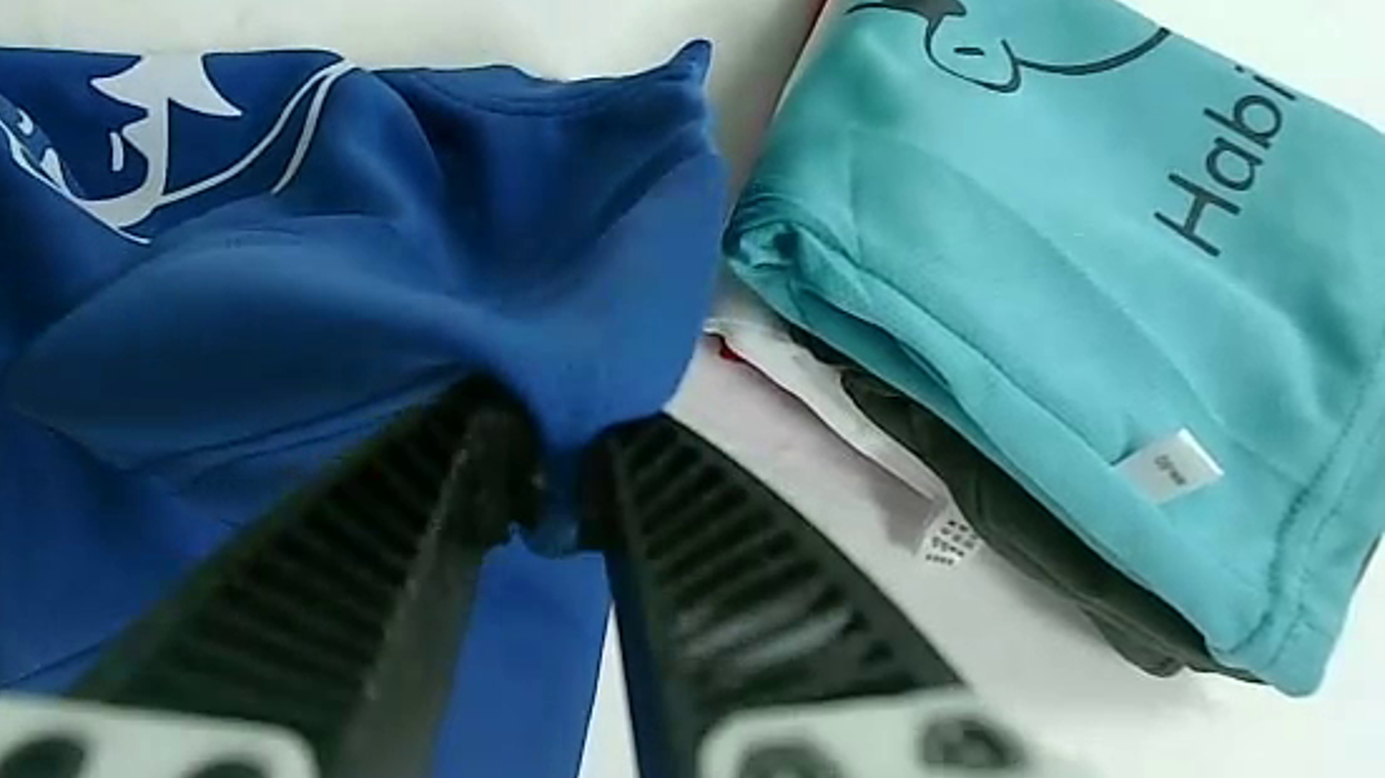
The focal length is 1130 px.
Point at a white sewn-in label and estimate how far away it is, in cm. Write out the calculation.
Position in the image: (1175, 465)
Edges: (1138, 486), (1205, 451)
Apparent span = √((1205 − 1138)² + (486 − 451)²) = 76 px
True span ≈ 1.5 cm
Depth = focal length × true span ÷ apparent span = 1130 × 1.5 ÷ 76 = 22.3 cm
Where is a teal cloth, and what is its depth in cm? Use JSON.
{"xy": [1075, 227], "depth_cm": 25.5}
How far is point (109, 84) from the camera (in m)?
0.267
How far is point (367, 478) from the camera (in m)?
0.110
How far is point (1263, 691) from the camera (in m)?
0.311
